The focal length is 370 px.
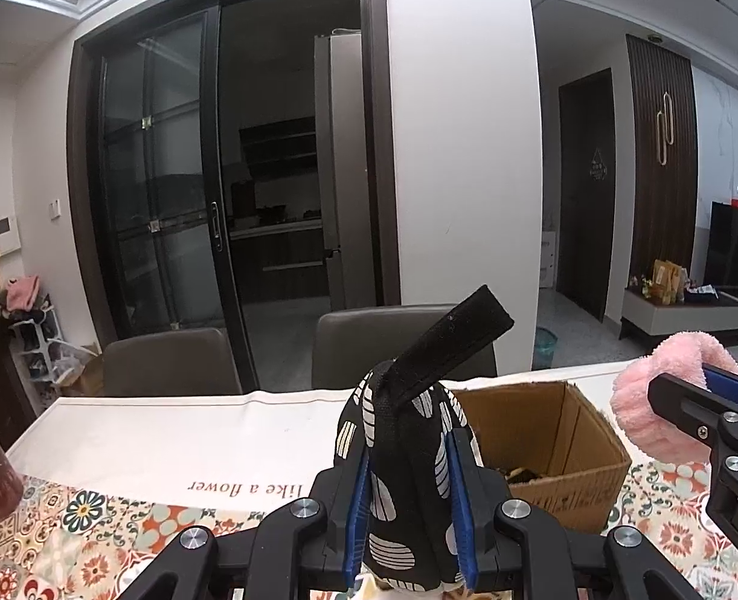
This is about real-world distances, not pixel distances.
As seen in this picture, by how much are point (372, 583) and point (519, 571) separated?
0.343 meters

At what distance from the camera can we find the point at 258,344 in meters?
2.703

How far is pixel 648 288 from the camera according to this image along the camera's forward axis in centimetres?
199.9

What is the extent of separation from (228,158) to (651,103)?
3657 mm

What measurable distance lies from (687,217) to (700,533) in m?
2.825

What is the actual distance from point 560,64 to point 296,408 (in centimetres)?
373.8

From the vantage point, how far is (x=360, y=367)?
0.745m

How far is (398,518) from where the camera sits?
94mm

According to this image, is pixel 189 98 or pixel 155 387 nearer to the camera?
pixel 155 387

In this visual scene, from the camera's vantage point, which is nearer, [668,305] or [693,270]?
[668,305]

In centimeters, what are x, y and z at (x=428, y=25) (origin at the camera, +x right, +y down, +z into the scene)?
(19.1, -108.9, 115.5)

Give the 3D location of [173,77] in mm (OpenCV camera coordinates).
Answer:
(-916, -1038, 1307)

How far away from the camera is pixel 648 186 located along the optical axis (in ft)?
6.472

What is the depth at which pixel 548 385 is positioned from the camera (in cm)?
36.7

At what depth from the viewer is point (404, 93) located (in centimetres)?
125.6

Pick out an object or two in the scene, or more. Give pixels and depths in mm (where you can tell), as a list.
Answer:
- patterned tablecloth (82,545)
- box (547,448): 392 mm
- headband (638,393): 130 mm

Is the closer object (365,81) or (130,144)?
(365,81)

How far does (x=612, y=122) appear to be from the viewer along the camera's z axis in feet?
7.088
